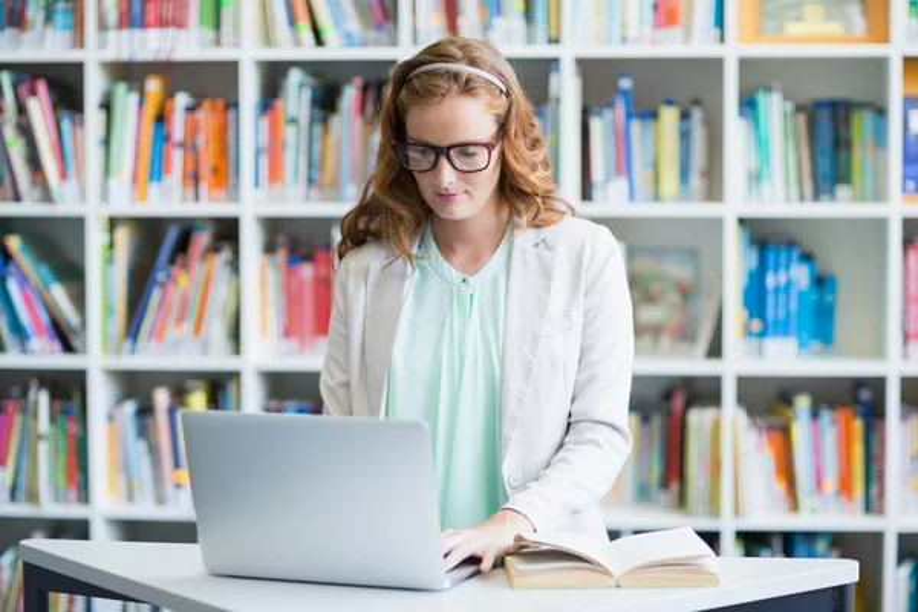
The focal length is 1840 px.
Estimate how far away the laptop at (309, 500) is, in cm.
201.8
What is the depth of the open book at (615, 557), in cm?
206.0
